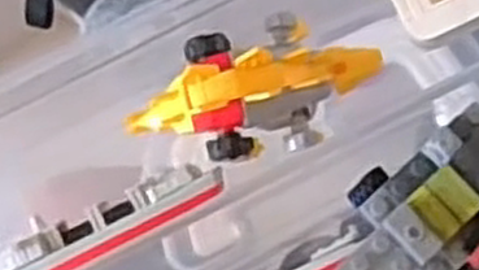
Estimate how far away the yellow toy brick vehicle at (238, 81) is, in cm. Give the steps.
Edges: (128, 117), (384, 65)
Real size ≈ 7.6 cm
Size in the image = √((384 - 128)² + (117 - 65)²) = 261 px
Focal length ≈ 1030 px
Depth = focal length × real size / size in the image = 1030 × 7.6 / 261 = 30.0 cm
